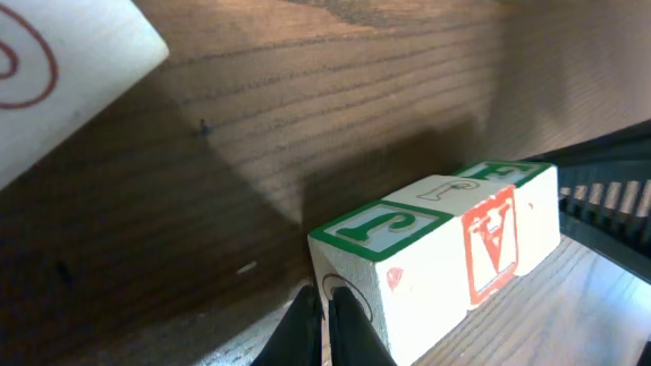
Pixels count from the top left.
depth offset the surface at (x=320, y=35) relative to the big pale cube at (x=30, y=74): 6 centimeters
front-most of the surface at (x=502, y=109), the surface at (x=347, y=175): the surface at (x=347, y=175)
the surface at (x=269, y=104) depth estimate: 9 centimeters
the surface at (x=135, y=129) z-depth: 7 centimeters
camera range to the surface at (x=296, y=169): 10 centimeters
d(the surface at (x=269, y=104), the big pale cube at (x=30, y=74)): 6 centimeters
depth reading for the surface at (x=649, y=135): 12 centimeters
the surface at (x=296, y=169) ↔ the surface at (x=320, y=35) distance: 4 centimeters
